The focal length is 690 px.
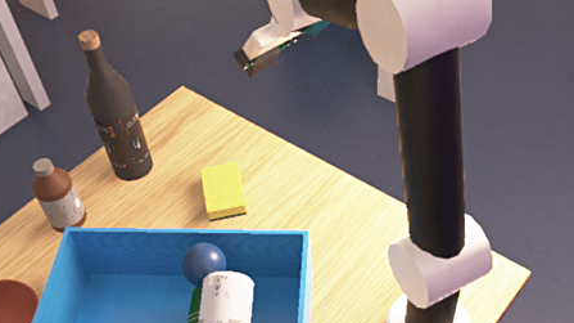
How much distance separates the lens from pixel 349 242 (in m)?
1.155

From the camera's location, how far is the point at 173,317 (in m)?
1.075

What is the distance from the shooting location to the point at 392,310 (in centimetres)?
101.8

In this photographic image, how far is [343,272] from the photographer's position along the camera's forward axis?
1115 mm

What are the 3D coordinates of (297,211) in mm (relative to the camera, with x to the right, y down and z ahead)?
(19, 89, 1210)

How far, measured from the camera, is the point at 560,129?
2.215 meters

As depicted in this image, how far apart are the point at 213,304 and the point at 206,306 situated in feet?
0.044

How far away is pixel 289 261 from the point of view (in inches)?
42.48

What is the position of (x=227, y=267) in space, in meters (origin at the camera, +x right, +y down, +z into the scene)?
(-0.095, 0.170, 1.101)

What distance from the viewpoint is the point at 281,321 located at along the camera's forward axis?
1056mm

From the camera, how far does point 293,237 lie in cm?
103.2

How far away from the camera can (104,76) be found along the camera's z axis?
114.0cm

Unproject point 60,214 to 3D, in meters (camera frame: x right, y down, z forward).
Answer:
(-0.388, 0.091, 1.178)
